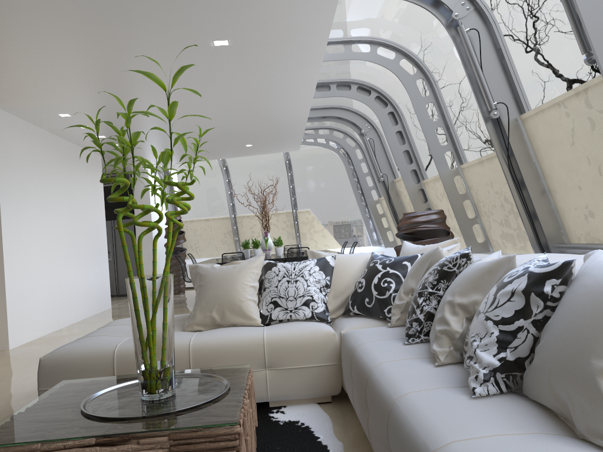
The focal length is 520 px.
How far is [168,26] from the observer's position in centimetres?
435

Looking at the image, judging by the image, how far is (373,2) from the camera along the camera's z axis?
499cm

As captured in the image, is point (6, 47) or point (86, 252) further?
point (86, 252)

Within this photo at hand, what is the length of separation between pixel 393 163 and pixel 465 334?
22.7 ft

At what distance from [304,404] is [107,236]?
1012 centimetres

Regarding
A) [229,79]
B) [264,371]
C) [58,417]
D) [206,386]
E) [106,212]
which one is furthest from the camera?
[106,212]

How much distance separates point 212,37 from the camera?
15.3ft

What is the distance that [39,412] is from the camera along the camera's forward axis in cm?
214

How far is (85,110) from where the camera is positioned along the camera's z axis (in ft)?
22.0

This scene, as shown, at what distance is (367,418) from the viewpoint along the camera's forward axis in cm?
232

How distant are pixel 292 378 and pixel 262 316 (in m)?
0.55

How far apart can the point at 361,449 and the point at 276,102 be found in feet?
17.4

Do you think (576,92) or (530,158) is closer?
(576,92)

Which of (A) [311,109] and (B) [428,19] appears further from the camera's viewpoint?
(A) [311,109]

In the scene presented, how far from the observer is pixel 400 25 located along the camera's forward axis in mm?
5406

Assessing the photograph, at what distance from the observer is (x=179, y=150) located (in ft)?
32.7

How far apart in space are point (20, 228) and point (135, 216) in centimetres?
532

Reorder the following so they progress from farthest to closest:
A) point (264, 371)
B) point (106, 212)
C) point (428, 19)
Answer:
point (106, 212) → point (428, 19) → point (264, 371)

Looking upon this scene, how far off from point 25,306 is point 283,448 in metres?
5.27

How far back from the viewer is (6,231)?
6300 mm

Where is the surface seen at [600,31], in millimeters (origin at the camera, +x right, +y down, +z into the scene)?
(1637, -1066, 2860)

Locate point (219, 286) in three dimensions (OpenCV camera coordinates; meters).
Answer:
(-0.57, 0.42, 3.63)

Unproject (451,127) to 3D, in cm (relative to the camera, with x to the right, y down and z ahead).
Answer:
(169, -111, 589)
